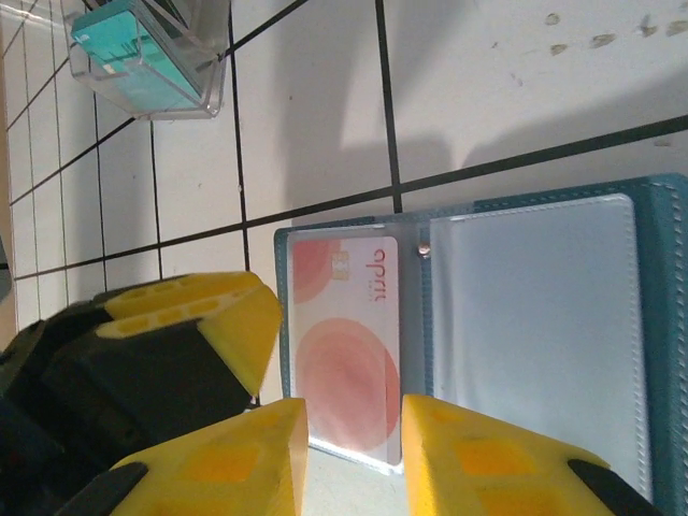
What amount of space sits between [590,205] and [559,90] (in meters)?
0.037

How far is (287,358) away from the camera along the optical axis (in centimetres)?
20.5

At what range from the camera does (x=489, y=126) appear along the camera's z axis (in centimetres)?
14.5

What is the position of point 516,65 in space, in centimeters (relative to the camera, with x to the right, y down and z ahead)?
(5.7, -6.5, 13.8)

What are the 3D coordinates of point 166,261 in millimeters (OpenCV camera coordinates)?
(-123, 0, 292)

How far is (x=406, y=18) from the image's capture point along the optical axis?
0.164 m

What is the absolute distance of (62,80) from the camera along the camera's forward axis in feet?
1.374

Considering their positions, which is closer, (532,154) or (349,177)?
(532,154)

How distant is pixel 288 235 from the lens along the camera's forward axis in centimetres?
20.6

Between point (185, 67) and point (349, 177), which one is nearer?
point (349, 177)

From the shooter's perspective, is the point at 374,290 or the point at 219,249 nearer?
the point at 374,290

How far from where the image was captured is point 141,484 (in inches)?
2.32

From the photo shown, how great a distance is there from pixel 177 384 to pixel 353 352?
0.226 feet

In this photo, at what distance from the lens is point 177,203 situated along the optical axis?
0.917 ft

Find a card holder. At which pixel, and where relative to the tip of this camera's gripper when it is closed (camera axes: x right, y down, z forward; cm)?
[532, 324], offset (5.9, -1.4, 4.4)

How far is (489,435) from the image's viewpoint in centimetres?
7.1

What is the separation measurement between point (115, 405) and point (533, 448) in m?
0.117

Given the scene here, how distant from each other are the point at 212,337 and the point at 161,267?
0.181 m
